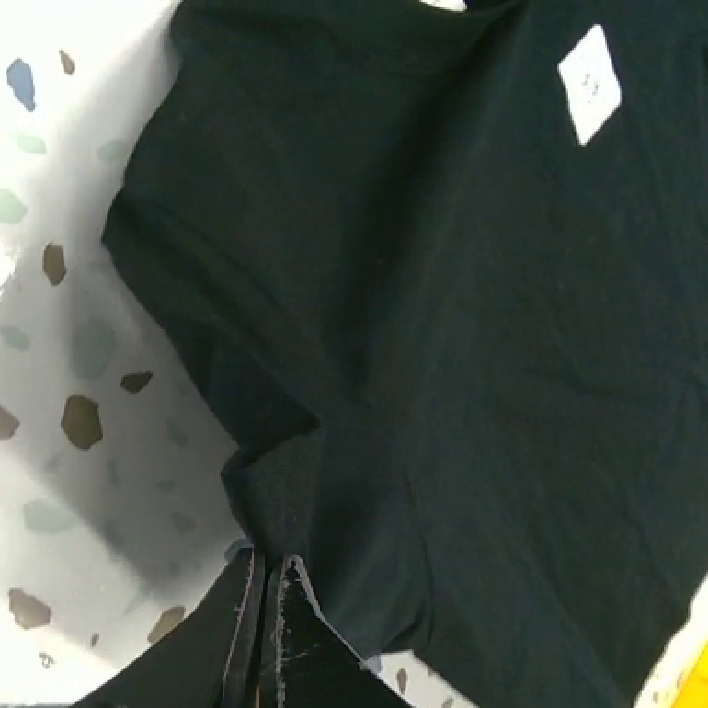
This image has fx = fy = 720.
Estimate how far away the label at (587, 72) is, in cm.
40.4
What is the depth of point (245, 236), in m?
0.287
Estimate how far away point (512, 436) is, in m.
0.428
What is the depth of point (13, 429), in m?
0.251
